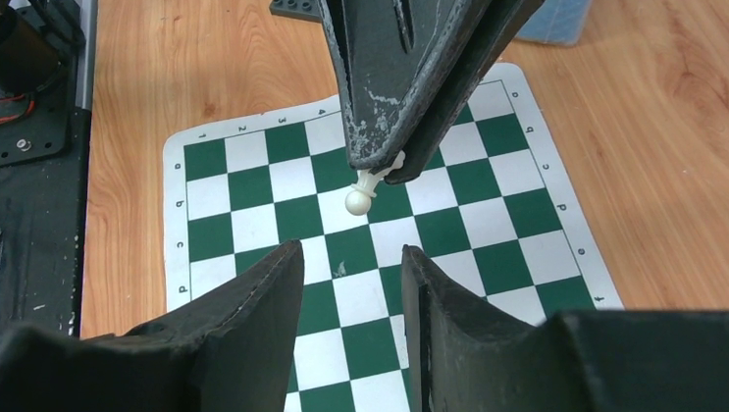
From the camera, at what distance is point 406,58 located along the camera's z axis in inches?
4.64

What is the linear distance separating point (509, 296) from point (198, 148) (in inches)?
11.50

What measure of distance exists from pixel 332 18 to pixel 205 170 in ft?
0.918

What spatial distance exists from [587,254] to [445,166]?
12.9 centimetres

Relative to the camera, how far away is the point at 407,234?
1.101 feet

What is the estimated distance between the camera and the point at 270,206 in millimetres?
354

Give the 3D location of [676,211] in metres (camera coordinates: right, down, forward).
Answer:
(0.246, 0.004, 0.327)

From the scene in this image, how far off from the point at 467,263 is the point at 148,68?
36.3 centimetres

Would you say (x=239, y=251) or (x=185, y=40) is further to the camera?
(x=185, y=40)

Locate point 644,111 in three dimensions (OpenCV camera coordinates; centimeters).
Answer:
(24.5, -8.3, 36.2)

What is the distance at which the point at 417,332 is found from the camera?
0.100 metres

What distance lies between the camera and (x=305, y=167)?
36.5 cm

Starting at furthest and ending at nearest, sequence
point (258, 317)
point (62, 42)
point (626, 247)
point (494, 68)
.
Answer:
1. point (62, 42)
2. point (494, 68)
3. point (626, 247)
4. point (258, 317)

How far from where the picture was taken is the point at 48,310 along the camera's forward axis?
13.21 inches

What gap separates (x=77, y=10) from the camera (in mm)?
456

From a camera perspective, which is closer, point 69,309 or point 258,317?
point 258,317

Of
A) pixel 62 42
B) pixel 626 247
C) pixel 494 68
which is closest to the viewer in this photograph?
pixel 626 247

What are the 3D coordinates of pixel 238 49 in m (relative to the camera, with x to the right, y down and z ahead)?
(-0.127, -0.158, 0.423)

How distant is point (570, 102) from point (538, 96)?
28mm

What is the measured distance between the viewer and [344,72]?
0.414ft

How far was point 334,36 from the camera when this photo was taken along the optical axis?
0.126m
